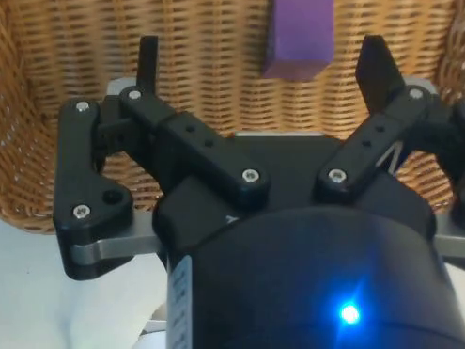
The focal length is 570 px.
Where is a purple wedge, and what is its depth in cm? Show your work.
Location: (300, 26)
Edge pixels: (269, 25), (333, 32)
Size in the image = √((333 − 269)² + (32 − 25)²) = 64 px
True size ≈ 3.2 cm
Distance = focal length × true size ÷ size in the image = 570 × 3.2 ÷ 64 = 28.5 cm
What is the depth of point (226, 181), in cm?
13.5
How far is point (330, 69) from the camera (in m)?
0.33
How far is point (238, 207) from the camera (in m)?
0.13
